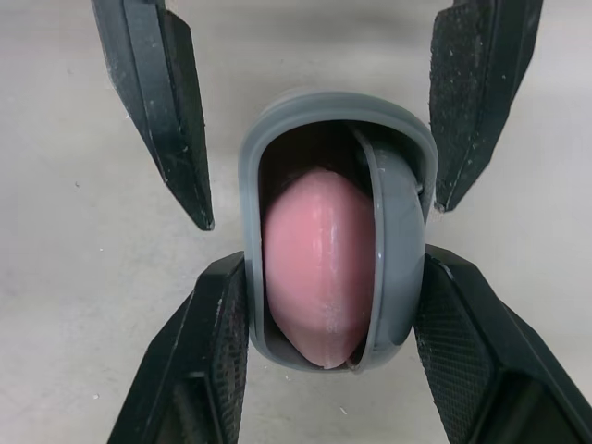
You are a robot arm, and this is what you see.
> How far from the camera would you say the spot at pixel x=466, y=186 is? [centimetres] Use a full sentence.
The depth of the spot at pixel x=466, y=186 is 7.8 centimeters.
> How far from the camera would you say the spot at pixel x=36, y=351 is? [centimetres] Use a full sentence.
The depth of the spot at pixel x=36, y=351 is 13.5 centimeters.
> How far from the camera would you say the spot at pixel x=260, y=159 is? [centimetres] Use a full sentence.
The depth of the spot at pixel x=260, y=159 is 8.0 centimeters.
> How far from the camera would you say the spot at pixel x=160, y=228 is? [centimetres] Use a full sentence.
The depth of the spot at pixel x=160, y=228 is 14.6 centimeters.
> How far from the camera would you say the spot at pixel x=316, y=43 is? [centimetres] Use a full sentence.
The depth of the spot at pixel x=316, y=43 is 16.1 centimeters.
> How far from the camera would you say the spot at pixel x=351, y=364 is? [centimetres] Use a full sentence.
The depth of the spot at pixel x=351, y=364 is 7.8 centimeters.
